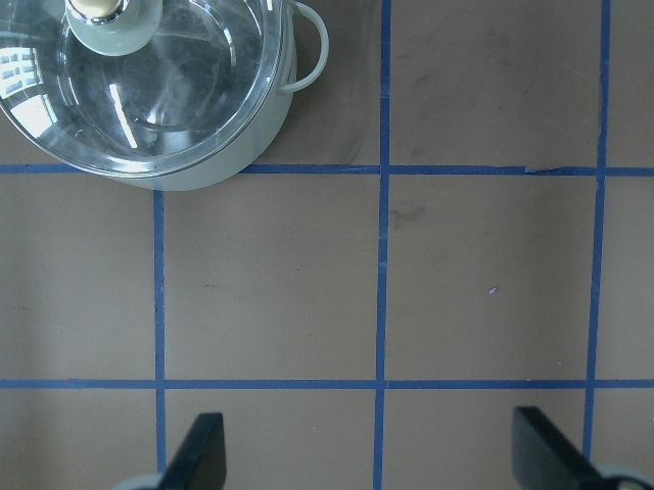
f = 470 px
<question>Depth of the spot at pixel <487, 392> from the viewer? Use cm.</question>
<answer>around 52.9 centimetres</answer>
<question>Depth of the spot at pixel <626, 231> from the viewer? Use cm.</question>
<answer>around 51.7 centimetres</answer>
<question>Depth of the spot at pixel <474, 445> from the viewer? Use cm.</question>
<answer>around 53.3 centimetres</answer>
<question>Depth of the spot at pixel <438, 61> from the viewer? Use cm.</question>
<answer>around 49.9 centimetres</answer>
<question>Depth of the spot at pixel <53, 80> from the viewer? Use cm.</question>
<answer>around 40.0 centimetres</answer>
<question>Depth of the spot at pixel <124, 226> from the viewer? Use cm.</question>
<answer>around 50.8 centimetres</answer>
